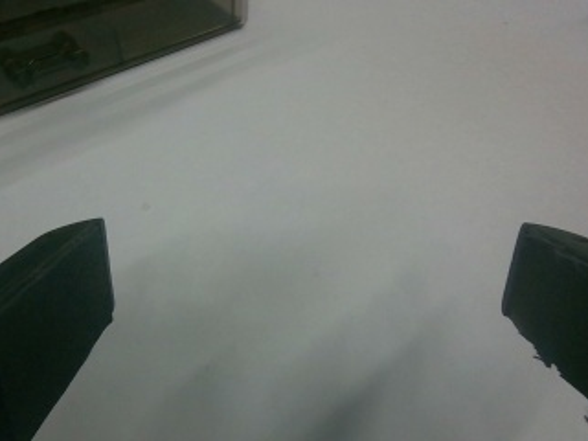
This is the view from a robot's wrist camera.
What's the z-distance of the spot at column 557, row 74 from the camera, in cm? 25.4cm.
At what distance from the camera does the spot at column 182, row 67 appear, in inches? 8.4in.
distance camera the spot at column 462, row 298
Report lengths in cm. 15.1cm.
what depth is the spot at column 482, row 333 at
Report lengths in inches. 5.7in.
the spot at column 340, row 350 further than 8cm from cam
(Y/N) Y.
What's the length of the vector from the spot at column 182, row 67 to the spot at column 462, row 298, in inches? 7.0in.
